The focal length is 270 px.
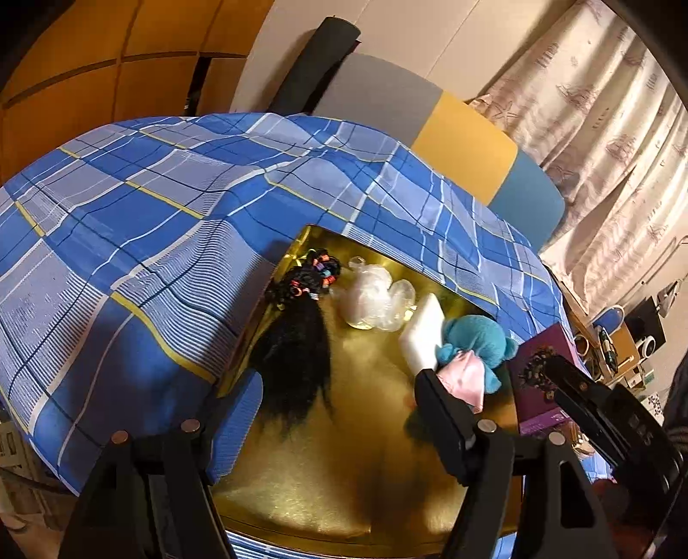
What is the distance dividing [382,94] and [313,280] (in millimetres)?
888

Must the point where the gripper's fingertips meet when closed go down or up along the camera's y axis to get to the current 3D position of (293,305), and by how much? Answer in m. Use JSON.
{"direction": "up", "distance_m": 0.030}

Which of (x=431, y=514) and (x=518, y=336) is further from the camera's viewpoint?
(x=518, y=336)

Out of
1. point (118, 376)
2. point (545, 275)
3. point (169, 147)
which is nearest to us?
point (118, 376)

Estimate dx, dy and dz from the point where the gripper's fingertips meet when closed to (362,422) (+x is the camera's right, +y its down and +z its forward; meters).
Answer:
(0.021, 0.070, 0.078)

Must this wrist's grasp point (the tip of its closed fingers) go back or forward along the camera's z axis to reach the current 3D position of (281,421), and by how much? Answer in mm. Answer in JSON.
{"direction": "forward", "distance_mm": 52}

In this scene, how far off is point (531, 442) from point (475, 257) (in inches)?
25.81

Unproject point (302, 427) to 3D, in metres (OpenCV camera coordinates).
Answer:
(-0.028, 0.098, 0.186)

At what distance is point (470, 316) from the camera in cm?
27.8

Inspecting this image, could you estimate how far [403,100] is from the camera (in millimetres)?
734

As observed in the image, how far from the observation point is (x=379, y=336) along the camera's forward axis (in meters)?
0.27

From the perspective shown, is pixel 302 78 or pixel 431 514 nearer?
pixel 431 514

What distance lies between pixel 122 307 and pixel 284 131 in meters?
0.58

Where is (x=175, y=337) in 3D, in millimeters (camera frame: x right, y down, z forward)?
(-134, 30, 187)

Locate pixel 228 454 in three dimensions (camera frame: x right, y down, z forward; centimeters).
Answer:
(-3.6, 5.1, 7.2)

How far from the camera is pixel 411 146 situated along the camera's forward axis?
81.7 centimetres

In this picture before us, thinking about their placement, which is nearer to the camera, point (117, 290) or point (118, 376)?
point (118, 376)

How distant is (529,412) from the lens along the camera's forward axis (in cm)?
21.5

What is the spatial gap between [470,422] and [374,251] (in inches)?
9.33

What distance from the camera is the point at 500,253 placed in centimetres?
70.3

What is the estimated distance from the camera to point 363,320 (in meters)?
0.25

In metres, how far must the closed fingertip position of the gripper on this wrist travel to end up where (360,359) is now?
0.12

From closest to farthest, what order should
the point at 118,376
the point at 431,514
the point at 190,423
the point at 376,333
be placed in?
the point at 190,423
the point at 118,376
the point at 431,514
the point at 376,333

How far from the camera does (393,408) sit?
8.98 inches

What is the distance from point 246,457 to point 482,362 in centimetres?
24.5

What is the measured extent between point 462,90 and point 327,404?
4.230ft

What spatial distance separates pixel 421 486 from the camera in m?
0.19
